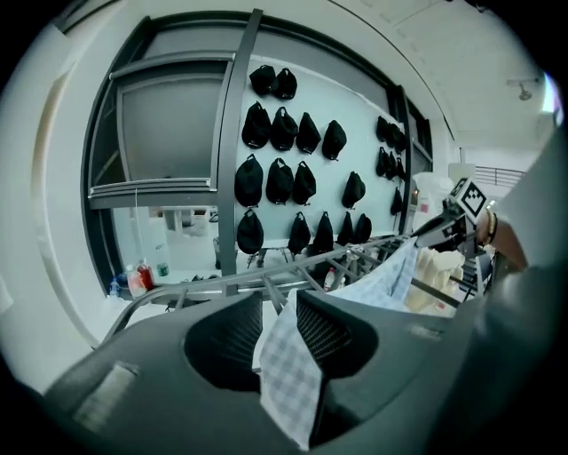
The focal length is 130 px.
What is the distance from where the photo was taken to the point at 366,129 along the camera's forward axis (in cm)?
87.4

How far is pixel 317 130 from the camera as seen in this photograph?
70.9 centimetres

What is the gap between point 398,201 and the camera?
110.0 cm

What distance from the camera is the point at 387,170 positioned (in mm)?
957

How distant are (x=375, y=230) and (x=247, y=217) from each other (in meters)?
1.183

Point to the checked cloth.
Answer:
[288, 373]

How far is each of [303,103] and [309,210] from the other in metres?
0.715

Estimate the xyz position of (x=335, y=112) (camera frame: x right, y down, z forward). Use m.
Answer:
(0.398, -0.816, 0.765)

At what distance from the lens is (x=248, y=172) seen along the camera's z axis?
0.620m

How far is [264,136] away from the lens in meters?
0.650

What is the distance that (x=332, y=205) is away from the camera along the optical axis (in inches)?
36.13

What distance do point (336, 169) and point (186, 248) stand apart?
119.8 cm

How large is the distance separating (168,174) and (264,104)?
0.760 m

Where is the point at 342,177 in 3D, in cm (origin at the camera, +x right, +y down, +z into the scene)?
(44.2, -34.5, 89.3)

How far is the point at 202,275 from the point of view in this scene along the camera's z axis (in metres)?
0.872

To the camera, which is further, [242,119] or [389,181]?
[389,181]

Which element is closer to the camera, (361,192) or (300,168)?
(300,168)
